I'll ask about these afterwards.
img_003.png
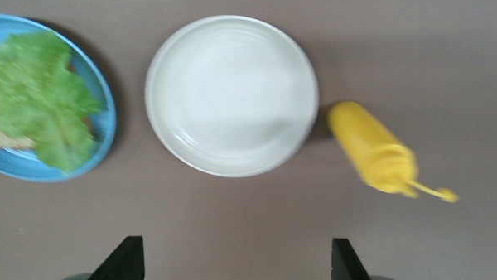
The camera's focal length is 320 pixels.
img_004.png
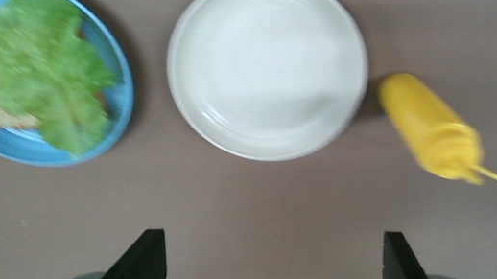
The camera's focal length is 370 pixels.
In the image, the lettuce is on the left.
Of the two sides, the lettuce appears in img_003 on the left.
